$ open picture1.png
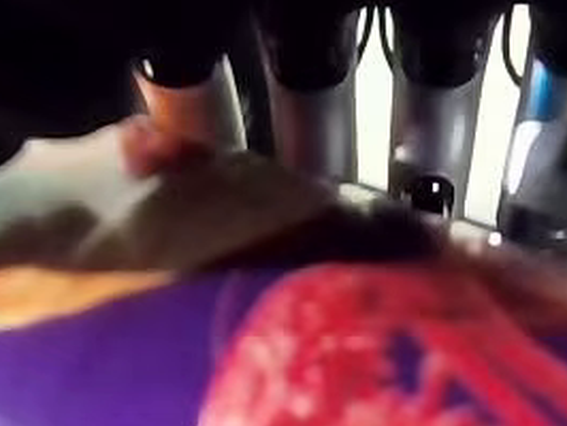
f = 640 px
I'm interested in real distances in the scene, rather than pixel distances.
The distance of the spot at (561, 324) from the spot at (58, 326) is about 6 centimeters.
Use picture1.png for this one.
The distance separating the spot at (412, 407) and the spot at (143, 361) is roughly 3 centimeters.
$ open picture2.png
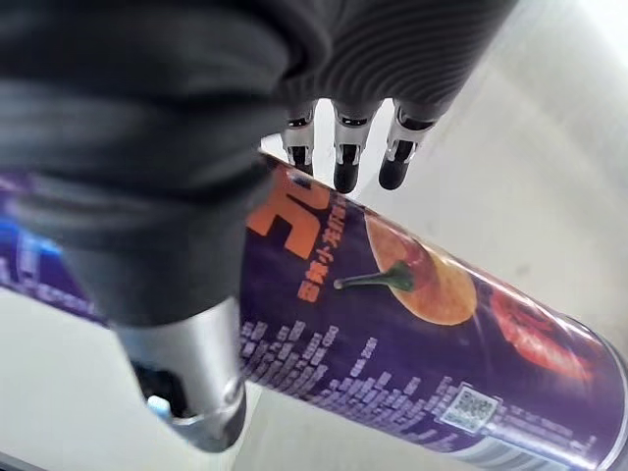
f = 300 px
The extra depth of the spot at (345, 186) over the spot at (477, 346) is 9 centimeters.
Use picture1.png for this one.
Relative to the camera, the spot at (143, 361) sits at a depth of 7 centimeters.
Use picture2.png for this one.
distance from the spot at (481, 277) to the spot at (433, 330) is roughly 3 centimeters
